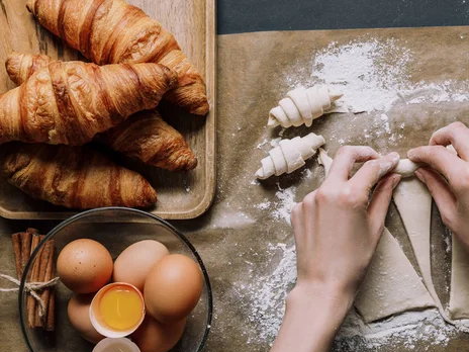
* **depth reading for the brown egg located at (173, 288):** 65 cm
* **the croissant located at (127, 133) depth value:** 70 cm
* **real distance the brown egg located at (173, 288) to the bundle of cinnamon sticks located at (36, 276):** 14 cm
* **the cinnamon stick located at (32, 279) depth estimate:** 70 cm
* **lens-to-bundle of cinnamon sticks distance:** 70 cm
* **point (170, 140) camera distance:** 70 cm
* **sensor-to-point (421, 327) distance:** 74 cm
